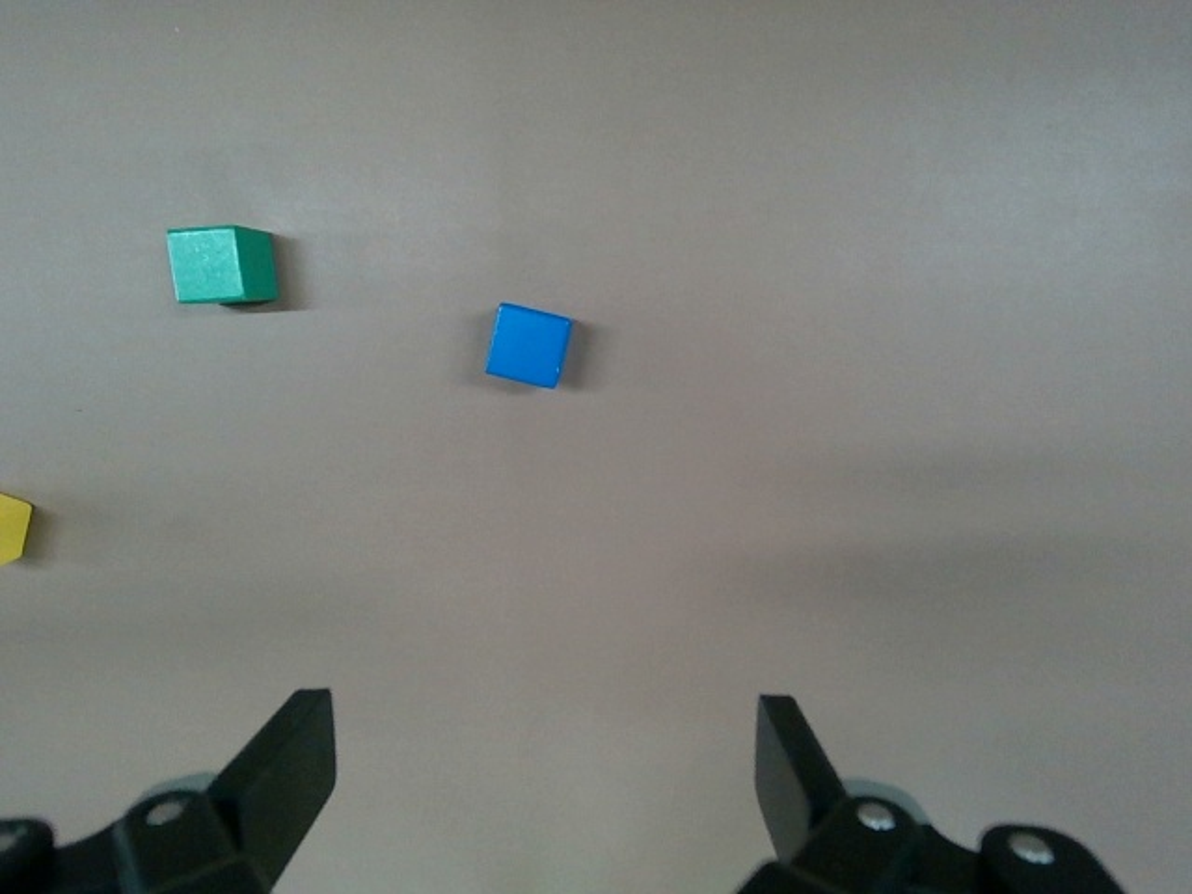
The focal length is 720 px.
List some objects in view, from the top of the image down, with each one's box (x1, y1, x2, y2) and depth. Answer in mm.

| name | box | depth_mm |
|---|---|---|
| green cube | [168, 225, 278, 304] | 487 |
| blue cube | [486, 304, 572, 389] | 465 |
| yellow block | [0, 494, 34, 566] | 556 |

